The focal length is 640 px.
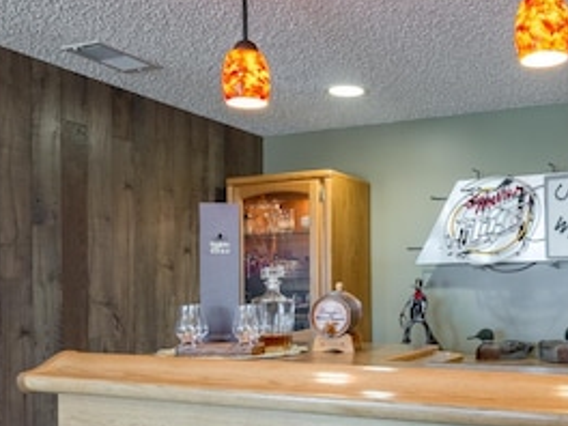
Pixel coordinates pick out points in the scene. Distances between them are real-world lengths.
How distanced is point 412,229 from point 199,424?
2362 mm

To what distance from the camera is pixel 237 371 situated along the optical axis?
156 cm

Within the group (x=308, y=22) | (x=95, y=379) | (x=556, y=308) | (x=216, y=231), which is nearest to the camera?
(x=95, y=379)

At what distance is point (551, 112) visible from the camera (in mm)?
3364

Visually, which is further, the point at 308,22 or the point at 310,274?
the point at 310,274

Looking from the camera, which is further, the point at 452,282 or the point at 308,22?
the point at 452,282

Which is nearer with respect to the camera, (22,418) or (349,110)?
(22,418)

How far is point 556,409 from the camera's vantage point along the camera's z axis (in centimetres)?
103

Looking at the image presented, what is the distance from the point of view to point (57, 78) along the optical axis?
3229 millimetres

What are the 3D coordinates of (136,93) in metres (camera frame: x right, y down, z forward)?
(-0.70, -0.58, 3.59)

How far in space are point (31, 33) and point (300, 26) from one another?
1.05 m

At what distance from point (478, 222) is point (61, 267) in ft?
6.81

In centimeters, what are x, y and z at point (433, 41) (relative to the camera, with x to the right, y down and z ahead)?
(61, -68, 263)

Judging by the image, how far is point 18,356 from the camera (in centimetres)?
289

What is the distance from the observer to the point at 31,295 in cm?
297

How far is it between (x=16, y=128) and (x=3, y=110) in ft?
0.26

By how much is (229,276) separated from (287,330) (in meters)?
0.30

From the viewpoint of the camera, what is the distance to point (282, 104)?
3640 mm

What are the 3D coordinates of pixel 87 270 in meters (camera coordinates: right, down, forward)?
(-0.89, 0.29, 3.24)

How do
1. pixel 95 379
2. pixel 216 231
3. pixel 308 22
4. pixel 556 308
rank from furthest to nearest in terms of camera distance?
1. pixel 556 308
2. pixel 308 22
3. pixel 216 231
4. pixel 95 379

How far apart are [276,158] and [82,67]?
4.74 feet

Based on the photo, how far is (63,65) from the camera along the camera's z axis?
3.22 meters

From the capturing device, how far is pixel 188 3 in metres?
2.46
